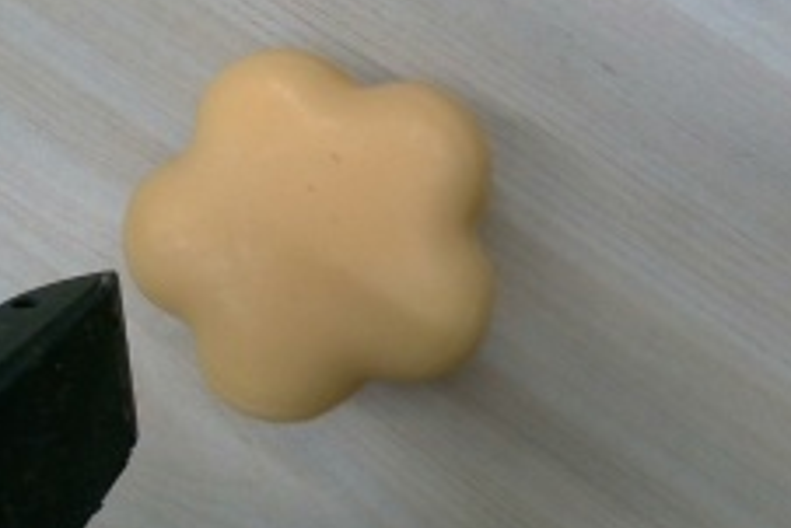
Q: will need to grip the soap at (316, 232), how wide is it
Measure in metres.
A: Around 0.062 metres.
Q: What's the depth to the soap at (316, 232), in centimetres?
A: Around 12.7 centimetres.
